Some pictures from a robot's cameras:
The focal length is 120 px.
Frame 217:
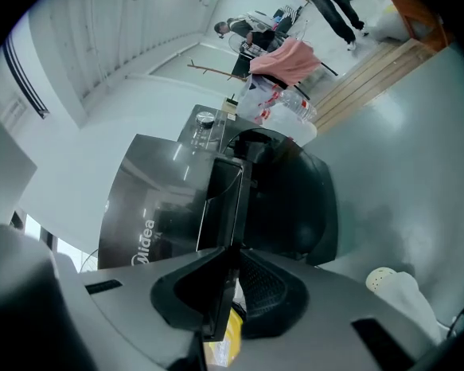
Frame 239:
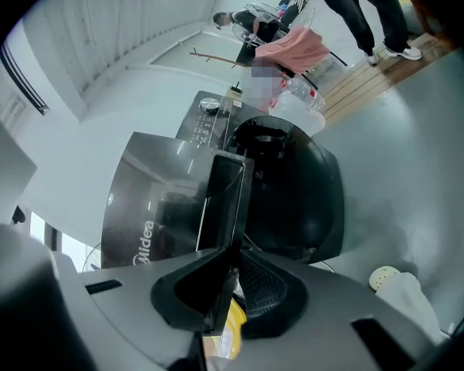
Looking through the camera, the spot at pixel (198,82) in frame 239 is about 136.1 cm away.
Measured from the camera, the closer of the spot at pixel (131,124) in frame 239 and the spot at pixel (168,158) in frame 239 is the spot at pixel (168,158) in frame 239.
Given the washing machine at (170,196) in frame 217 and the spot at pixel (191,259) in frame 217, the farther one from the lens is the washing machine at (170,196) in frame 217.
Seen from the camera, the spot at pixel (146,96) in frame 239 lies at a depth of 104.2 cm.
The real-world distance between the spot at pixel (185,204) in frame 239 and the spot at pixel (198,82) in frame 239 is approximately 197.4 cm.
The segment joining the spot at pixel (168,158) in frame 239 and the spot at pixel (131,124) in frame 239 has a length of 136.4 cm.
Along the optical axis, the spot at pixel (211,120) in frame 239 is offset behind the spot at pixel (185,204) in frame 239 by 20.6 cm.
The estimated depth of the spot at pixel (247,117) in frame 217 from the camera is 136.7 cm.
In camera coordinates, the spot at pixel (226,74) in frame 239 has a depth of 160.6 cm.
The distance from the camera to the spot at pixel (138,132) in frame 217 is 100.9 cm.
